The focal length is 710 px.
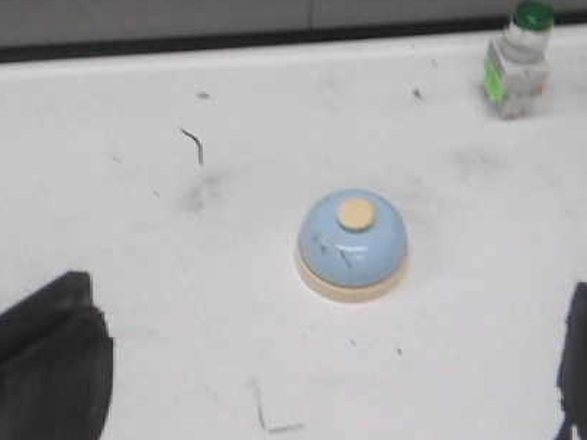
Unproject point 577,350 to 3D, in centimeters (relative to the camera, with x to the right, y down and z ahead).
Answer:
(4.0, 1.8, 9.9)

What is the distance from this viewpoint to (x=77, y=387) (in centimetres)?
9.7

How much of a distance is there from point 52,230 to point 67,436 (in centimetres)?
33.6

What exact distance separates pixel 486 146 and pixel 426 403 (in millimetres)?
178

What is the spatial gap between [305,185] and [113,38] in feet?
0.582

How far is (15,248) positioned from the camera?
407 millimetres

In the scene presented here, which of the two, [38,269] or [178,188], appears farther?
[178,188]

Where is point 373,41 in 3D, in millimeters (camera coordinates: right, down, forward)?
(59, -133, 519)

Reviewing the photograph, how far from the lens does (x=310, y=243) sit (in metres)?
0.383

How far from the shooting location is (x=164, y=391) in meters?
0.362

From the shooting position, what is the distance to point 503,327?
0.380 meters

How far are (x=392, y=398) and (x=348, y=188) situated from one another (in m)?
0.133

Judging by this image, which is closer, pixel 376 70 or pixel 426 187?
pixel 426 187

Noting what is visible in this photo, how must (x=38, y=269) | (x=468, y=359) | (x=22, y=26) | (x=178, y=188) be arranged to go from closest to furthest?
(x=468, y=359) < (x=38, y=269) < (x=178, y=188) < (x=22, y=26)

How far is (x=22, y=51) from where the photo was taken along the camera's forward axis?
499 mm

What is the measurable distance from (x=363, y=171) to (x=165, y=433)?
189 mm

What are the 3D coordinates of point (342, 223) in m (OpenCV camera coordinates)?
(0.026, 0.002, 0.372)

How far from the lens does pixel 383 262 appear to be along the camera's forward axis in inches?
14.79

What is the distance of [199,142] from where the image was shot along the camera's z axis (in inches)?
17.89

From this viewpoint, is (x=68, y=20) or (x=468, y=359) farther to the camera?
(x=68, y=20)

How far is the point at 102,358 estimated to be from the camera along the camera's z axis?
0.104 meters

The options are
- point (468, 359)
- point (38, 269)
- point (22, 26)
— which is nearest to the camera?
point (468, 359)
